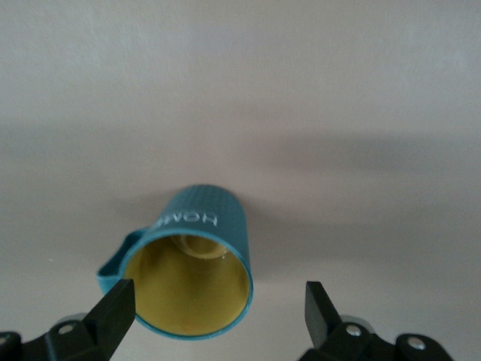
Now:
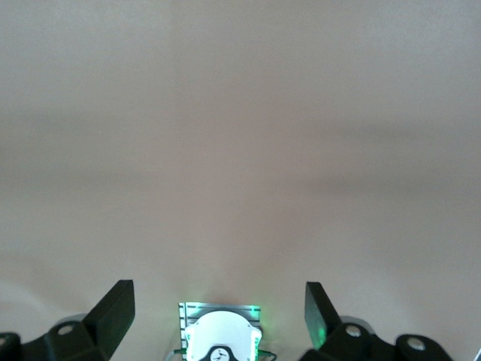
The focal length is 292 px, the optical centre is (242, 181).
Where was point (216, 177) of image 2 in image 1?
[256, 336]
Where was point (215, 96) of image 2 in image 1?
[266, 206]
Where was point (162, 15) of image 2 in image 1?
[173, 59]
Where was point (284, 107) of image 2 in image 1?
[392, 227]
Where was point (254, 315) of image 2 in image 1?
out of view
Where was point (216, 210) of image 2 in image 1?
out of view
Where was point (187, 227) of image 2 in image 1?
out of view
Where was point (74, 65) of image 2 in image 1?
[1, 145]
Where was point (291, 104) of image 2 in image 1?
[407, 220]
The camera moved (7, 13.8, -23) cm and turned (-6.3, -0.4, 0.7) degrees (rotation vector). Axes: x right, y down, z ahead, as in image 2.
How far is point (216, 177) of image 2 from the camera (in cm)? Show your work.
In image 1: (256, 336)
Lens distortion: small
Without the rotation = (256, 336) rotated by (6.3, 0.4, -0.7) degrees = (259, 297)
Disparity in y = 297 - 177 = 120 px
Pixels from centre = 297 - 181 = 116 px
Depth = (focal length × move down - pixels from centre × move ahead) / disparity = (292 × 13.8 - 116 × (-23)) / 120 = (4029.6 - (-2668)) / 120 = 6697.6 / 120 = 55.8 cm
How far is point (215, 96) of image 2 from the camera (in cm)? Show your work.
In image 1: (266, 206)
Lens distortion: small
Without the rotation = (266, 206) rotated by (6.3, 0.4, -0.7) degrees = (268, 174)
Disparity in y = 174 - 96 = 78 px
Pixels from centre = 174 - 181 = -7 px
Depth = (focal length × move down - pixels from centre × move ahead) / disparity = (292 × 13.8 - (-7) × (-23)) / 78 = (4029.6 - 161) / 78 = 3868.6 / 78 = 49.6 cm
